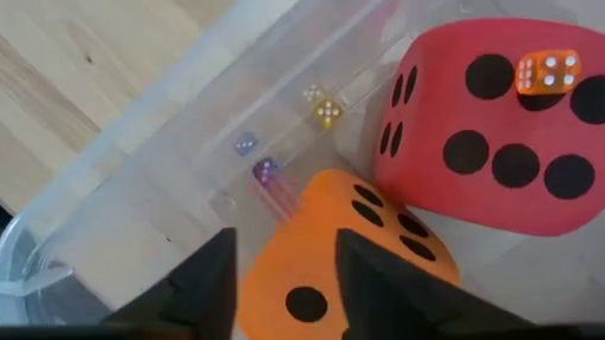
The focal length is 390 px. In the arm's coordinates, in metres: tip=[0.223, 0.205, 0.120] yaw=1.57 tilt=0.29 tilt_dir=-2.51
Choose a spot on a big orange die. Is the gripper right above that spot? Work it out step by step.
Big orange die: pixel (292, 316)
Going straight down, the gripper lands at: (302, 210)
Error right in the image ≈ -0.002 m
Error up in the image ≈ -0.045 m
Image right, in the arm's axes = (cos(yaw), sin(yaw)) = (cos(1.57), sin(1.57)) = (0.001, 1.000)
Image up, in the arm's axes = (-sin(yaw), cos(yaw)) = (-1.000, 0.001)
Move = error right · image right + error up · image up = -0.002 · (0.001, 1.000) + (-0.045) · (-1.000, 0.001) = (0.045, -0.002) m
Target = tip + move = (0.223, 0.205) + (0.045, -0.002) = (0.268, 0.203) m
Length of the move = √(0.045² + (-0.002)²) = 0.045 m
Lined up (within 0.02 m)? 0.045 ≥ 0.02, so no
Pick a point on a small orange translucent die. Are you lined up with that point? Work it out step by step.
Small orange translucent die: pixel (548, 69)
Going straight down, the gripper lands at: (302, 210)
Error right in the image ≈ 0.082 m
Error up in the image ≈ 0.054 m
Image right, in the arm's axes = (cos(yaw), sin(yaw)) = (cos(1.57), sin(1.57)) = (0.001, 1.000)
Image up, in the arm's axes = (-sin(yaw), cos(yaw)) = (-1.000, 0.001)
Move = error right · image right + error up · image up = 0.082 · (0.001, 1.000) + 0.054 · (-1.000, 0.001) = (-0.054, 0.082) m
Target = tip + move = (0.223, 0.205) + (-0.054, 0.082) = (0.169, 0.287) m
Length of the move = √((-0.054)² + 0.082²) = 0.098 m
Lined up (within 0.02 m)? 0.098 ≥ 0.02, so no
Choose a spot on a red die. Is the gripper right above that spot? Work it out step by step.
Red die: pixel (509, 159)
Going straight down, the gripper lands at: (302, 210)
Error right in the image ≈ 0.078 m
Error up in the image ≈ 0.022 m
Image right, in the arm's axes = (cos(yaw), sin(yaw)) = (cos(1.57), sin(1.57)) = (0.001, 1.000)
Image up, in the arm's axes = (-sin(yaw), cos(yaw)) = (-1.000, 0.001)
Move = error right · image right + error up · image up = 0.078 · (0.001, 1.000) + 0.022 · (-1.000, 0.001) = (-0.022, 0.078) m
Target = tip + move = (0.223, 0.205) + (-0.022, 0.078) = (0.201, 0.283) m
Length of the move = √((-0.022)² + 0.078²) = 0.081 m
Lined up (within 0.02 m)? 0.081 ≥ 0.02, so no
